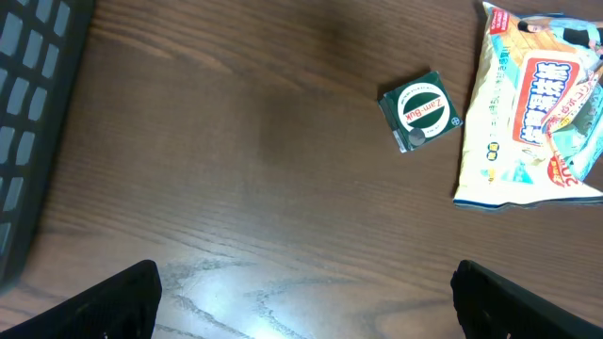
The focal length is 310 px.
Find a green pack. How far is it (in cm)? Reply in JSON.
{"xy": [417, 107], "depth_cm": 30.4}
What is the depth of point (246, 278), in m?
0.30
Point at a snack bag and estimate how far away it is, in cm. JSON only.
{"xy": [532, 147], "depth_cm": 29.6}
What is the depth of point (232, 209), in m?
0.30
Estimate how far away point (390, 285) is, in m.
0.32
